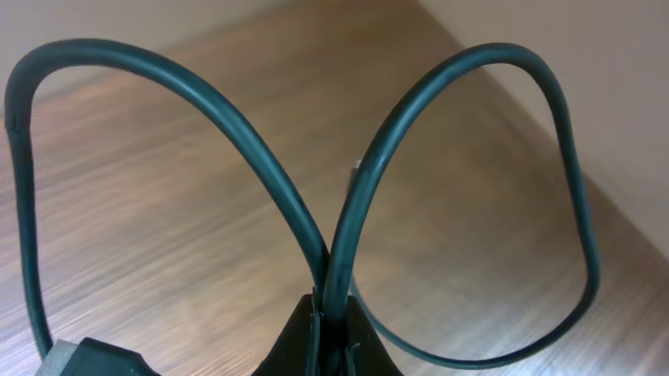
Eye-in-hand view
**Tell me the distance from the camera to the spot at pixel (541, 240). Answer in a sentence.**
The spot at pixel (541, 240) sits about 39.9 cm away.

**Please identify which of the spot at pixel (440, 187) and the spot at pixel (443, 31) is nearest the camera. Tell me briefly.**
Looks like the spot at pixel (440, 187).

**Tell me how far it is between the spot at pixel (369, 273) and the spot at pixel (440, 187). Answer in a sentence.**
It's about 13.7 cm.

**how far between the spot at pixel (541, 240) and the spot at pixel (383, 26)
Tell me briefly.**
Approximately 35.9 cm.

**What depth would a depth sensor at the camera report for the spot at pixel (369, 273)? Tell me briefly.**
Roughly 36.0 cm.

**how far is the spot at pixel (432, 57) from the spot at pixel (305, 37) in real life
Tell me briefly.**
Roughly 18.2 cm.

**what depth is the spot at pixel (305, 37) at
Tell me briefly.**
Roughly 46.9 cm from the viewpoint.

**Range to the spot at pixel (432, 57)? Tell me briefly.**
Estimated at 48.3 cm.

